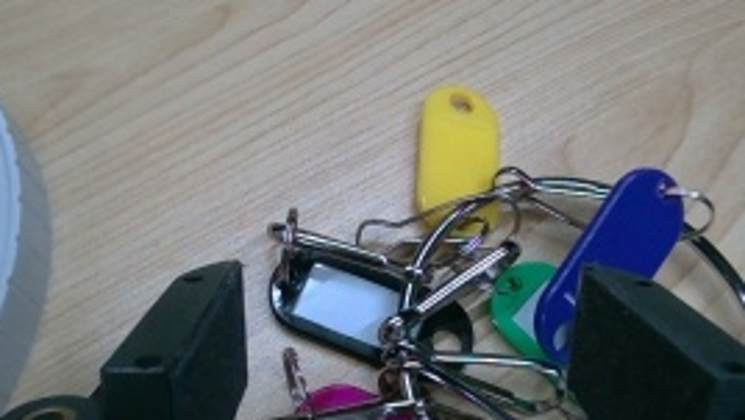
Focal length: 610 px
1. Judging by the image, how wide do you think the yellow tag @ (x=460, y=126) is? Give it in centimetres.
2.1 centimeters
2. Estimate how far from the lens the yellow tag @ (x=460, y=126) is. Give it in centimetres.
16.1 centimeters
